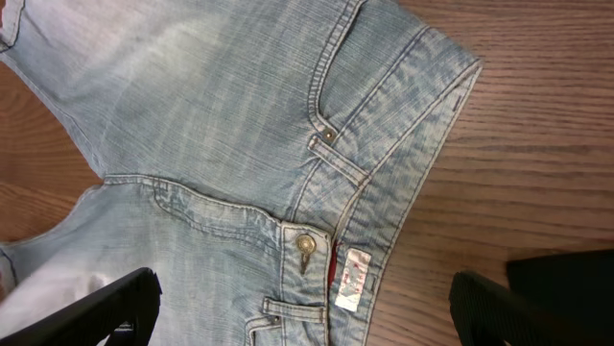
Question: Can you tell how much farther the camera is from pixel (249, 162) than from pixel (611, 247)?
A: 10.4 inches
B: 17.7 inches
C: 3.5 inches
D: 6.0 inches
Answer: C

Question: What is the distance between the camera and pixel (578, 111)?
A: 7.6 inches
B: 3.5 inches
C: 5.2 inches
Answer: A

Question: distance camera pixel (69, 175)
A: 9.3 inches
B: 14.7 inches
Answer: B

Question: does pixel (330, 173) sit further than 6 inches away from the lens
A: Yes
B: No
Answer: A

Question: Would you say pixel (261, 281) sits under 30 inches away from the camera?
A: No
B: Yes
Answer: B

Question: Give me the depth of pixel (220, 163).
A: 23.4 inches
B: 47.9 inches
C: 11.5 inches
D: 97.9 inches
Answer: C

